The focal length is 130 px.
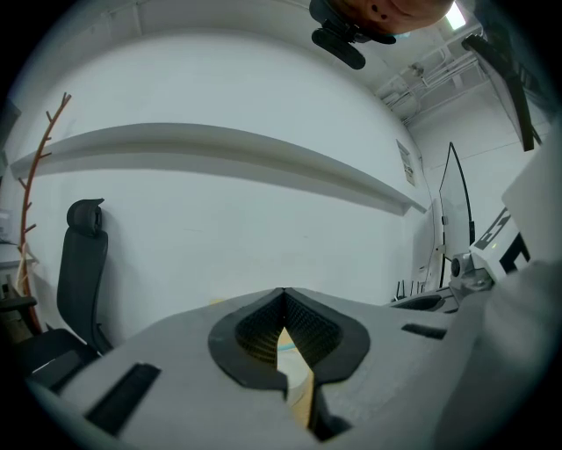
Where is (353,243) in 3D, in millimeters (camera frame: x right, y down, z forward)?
(518, 142, 887)

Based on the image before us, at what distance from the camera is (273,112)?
56.9 centimetres

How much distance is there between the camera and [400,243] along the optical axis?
1192 millimetres

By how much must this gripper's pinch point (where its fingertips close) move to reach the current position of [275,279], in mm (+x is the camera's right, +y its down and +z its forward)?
(-42, 242, 550)

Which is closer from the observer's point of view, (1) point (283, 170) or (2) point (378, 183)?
(1) point (283, 170)

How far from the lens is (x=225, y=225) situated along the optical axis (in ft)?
1.972

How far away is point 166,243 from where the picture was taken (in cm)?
49.4

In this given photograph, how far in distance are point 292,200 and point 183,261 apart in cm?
63.7

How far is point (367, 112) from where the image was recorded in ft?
3.181

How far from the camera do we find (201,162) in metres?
0.581

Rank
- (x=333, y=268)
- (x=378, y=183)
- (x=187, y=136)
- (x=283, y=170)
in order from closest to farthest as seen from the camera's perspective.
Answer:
(x=187, y=136)
(x=283, y=170)
(x=333, y=268)
(x=378, y=183)

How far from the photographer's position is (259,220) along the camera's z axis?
66.3 cm

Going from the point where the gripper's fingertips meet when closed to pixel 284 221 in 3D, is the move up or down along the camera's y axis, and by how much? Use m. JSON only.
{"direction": "up", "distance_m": 0.066}

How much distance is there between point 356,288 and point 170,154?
4.837 ft

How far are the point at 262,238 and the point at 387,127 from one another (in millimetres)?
1880

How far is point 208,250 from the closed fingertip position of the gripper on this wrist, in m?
0.576

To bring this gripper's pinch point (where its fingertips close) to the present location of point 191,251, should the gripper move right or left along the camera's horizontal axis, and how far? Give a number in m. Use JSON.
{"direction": "left", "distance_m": 0.422}

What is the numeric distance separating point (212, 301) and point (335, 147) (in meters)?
1.059

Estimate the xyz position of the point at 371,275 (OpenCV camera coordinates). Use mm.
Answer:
(757, 439, 949)

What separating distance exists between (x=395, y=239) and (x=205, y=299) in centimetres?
169.0

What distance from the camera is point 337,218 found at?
2.792 feet

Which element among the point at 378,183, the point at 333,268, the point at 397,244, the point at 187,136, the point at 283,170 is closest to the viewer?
the point at 187,136

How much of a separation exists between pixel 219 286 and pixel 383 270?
4.356ft

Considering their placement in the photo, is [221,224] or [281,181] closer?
[221,224]

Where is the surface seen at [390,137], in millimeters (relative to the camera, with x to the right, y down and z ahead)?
(1227, -974, 1092)

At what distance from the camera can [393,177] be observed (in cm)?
95.6

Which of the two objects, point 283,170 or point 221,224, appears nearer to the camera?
point 221,224
